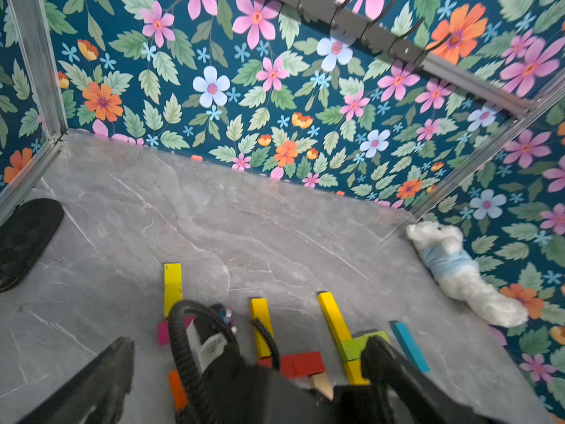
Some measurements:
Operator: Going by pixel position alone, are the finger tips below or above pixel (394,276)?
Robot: below
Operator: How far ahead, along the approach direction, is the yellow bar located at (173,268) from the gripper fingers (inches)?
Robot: ~10.7 inches
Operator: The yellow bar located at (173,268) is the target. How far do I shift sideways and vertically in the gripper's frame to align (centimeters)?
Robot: left 14.1 centimeters, down 18.4 centimeters
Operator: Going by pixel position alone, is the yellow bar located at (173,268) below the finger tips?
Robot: no
